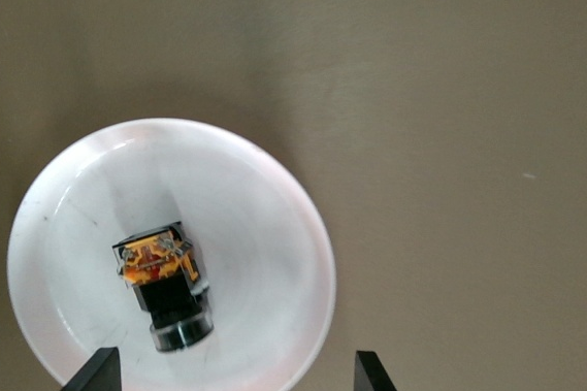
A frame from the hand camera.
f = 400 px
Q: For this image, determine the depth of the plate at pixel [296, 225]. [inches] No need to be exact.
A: Roughly 9 in.
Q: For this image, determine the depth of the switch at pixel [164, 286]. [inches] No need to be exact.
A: Roughly 8 in.
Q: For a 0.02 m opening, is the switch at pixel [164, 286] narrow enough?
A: no
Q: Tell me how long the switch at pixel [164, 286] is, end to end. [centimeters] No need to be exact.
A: Somewhere around 6 cm.
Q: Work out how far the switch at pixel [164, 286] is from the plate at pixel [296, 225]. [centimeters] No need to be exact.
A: ~8 cm
